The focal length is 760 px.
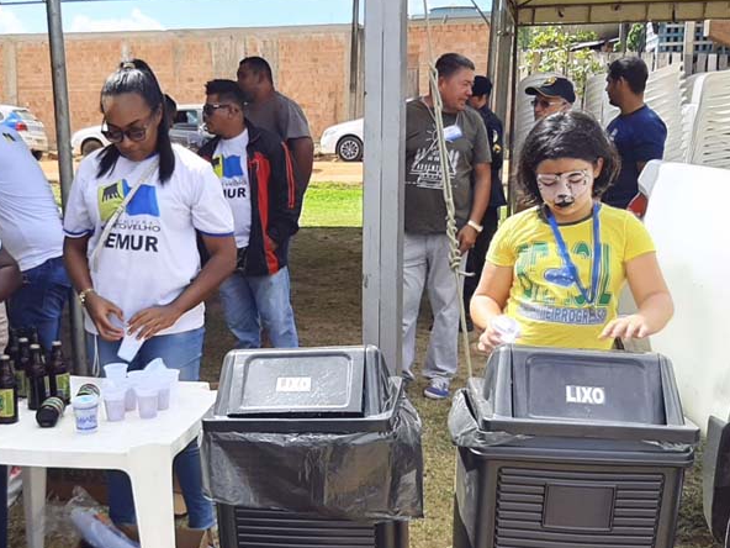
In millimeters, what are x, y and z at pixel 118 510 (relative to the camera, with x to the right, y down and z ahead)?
(-797, 765, 2426)

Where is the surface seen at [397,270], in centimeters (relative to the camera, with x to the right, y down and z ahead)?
(11, -1, 249)

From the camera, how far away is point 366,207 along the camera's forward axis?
2430mm

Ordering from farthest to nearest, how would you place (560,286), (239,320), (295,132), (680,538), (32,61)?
1. (32,61)
2. (295,132)
3. (239,320)
4. (680,538)
5. (560,286)

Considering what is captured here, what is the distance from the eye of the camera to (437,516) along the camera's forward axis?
9.94 feet

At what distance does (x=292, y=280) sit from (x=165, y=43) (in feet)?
47.3

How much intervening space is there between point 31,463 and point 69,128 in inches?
88.1

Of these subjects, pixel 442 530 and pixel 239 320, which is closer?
pixel 442 530

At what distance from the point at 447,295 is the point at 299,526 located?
2594 mm

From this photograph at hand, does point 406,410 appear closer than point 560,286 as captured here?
Yes

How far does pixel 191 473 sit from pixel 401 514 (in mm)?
1002

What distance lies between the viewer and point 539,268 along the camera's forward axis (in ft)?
7.07

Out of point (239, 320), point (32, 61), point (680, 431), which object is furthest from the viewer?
point (32, 61)

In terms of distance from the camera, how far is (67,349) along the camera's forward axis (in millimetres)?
4852

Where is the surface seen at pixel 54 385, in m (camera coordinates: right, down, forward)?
(-0.87, 0.31, 2.09)

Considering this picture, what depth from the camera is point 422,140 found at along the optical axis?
3.91 m

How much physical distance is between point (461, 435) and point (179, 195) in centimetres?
116

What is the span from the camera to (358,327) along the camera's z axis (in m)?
5.59

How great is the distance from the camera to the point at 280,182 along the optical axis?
11.9 ft

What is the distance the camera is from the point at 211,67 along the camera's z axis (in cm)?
1936

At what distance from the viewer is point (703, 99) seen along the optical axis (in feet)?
14.3

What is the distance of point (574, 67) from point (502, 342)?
45.0 feet
